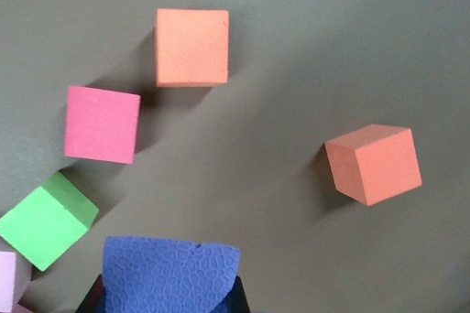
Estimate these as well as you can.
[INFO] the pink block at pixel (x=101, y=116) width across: 6 centimetres
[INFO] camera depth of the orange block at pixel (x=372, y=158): 34 centimetres
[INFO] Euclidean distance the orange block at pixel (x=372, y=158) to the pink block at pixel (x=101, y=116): 25 centimetres
